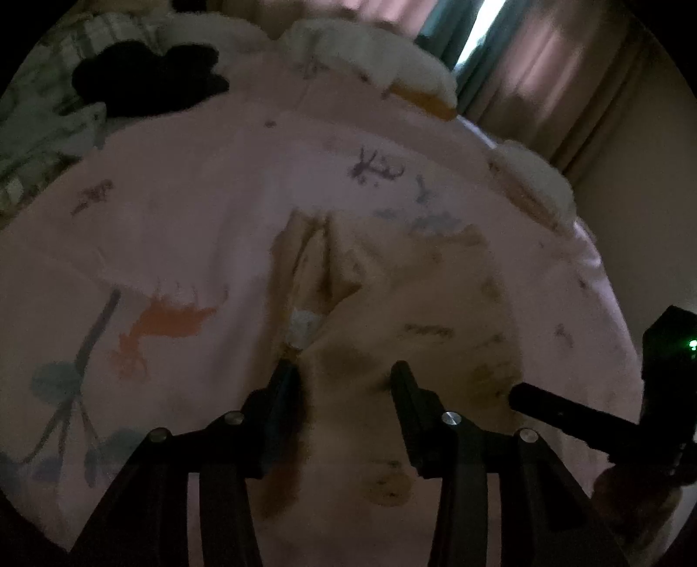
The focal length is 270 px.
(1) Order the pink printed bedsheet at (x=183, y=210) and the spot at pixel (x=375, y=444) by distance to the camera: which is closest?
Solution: spot at pixel (x=375, y=444)
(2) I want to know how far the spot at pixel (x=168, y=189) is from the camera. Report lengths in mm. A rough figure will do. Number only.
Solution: 191
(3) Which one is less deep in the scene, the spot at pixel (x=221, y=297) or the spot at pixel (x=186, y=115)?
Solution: spot at pixel (x=221, y=297)
